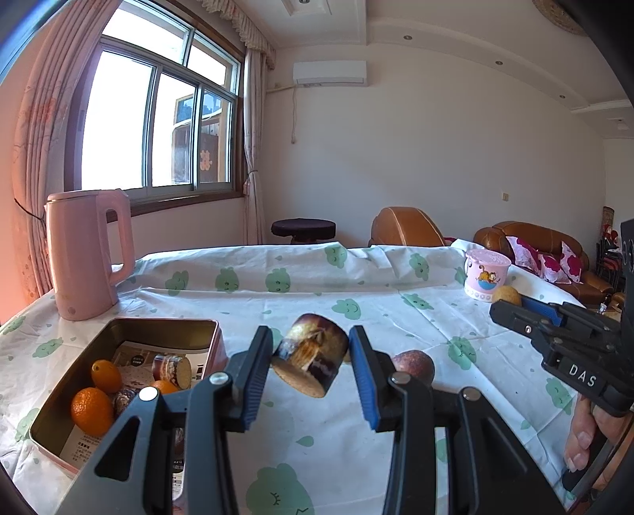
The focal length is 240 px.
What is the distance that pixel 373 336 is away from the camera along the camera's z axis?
298 mm

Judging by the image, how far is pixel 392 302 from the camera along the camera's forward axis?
0.390 meters

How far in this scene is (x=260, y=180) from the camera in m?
2.401

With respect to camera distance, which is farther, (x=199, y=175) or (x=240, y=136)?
(x=240, y=136)

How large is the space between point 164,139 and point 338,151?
5.578 feet

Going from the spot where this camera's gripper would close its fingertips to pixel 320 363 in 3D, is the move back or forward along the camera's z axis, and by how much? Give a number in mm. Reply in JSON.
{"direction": "back", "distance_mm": 31}

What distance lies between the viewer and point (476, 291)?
396mm

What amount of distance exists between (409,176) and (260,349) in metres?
2.604

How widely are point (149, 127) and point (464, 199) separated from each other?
114.17 inches

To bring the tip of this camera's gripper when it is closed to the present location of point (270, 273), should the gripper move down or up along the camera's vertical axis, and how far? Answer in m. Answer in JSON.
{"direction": "up", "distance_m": 0.031}

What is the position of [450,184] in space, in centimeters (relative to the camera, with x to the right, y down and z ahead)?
(151.0, -92.9, 217.0)

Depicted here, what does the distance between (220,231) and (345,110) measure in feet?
5.863

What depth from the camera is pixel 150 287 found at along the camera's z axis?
1.237 feet

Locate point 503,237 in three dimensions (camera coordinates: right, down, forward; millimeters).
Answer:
(1943, -335, 1844)

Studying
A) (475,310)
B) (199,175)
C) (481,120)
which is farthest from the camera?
(481,120)

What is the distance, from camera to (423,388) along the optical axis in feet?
0.228

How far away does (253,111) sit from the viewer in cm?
192.7

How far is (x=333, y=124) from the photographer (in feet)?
7.273

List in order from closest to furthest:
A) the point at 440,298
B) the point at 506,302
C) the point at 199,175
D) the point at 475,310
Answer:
the point at 506,302, the point at 475,310, the point at 440,298, the point at 199,175

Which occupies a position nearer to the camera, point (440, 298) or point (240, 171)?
point (440, 298)

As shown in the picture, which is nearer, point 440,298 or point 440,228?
point 440,298

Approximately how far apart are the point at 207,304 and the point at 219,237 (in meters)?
1.761

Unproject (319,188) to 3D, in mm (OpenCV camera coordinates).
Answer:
(100, -878, 2467)

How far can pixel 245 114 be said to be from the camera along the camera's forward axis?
6.305 ft

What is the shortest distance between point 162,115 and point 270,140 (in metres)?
1.389

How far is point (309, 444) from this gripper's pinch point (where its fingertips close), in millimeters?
103

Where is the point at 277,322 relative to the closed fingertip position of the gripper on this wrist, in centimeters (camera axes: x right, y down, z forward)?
(-4.5, 3.5, 19.6)
